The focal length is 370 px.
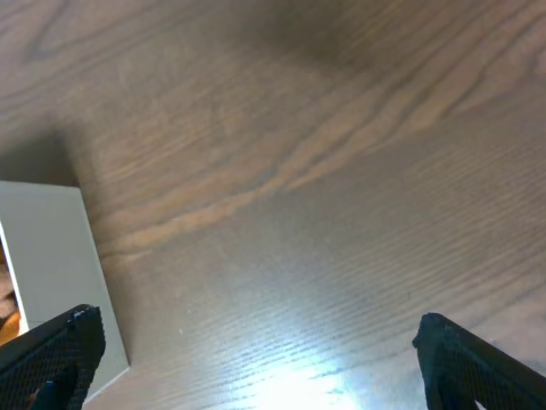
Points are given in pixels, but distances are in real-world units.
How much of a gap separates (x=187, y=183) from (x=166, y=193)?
2.2cm

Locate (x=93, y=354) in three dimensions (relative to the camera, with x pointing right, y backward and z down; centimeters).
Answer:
(-4.5, -8.9, 3.7)

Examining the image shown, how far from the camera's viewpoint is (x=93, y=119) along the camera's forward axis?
1.185 ft

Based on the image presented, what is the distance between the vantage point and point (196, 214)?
0.342 meters

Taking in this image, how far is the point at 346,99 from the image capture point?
32.3 cm

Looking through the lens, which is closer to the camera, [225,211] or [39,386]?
[39,386]

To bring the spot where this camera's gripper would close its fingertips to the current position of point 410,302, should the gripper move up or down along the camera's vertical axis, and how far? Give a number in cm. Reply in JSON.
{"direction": "down", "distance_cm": 4.6}

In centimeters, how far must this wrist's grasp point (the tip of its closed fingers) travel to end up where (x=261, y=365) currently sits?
25.8

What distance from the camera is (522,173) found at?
300 mm

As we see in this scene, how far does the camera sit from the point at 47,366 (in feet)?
0.230

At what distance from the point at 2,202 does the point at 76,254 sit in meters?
0.080

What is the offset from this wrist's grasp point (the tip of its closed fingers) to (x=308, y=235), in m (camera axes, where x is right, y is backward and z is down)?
(0.035, -0.230, -0.008)

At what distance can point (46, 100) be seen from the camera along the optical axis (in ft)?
1.214

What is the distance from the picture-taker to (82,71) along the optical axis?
364mm

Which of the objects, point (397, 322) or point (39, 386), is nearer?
point (39, 386)

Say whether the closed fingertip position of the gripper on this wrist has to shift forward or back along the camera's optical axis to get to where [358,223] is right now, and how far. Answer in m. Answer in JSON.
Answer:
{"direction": "forward", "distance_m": 0.224}

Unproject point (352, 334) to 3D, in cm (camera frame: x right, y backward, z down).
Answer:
(6.7, -31.8, 11.0)

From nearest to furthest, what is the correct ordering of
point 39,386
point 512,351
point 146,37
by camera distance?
point 39,386 → point 512,351 → point 146,37

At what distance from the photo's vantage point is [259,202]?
0.333 metres

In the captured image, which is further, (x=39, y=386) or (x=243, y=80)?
(x=243, y=80)

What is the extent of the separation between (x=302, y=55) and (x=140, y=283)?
259 millimetres

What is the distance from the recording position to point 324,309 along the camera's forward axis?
322mm

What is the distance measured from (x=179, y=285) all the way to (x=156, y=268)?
2.8 centimetres

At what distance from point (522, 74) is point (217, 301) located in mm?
318

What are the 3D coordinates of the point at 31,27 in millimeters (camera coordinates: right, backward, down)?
(-256, -375, -187)

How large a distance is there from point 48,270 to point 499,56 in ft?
1.323

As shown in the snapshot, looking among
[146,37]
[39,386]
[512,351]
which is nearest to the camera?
[39,386]
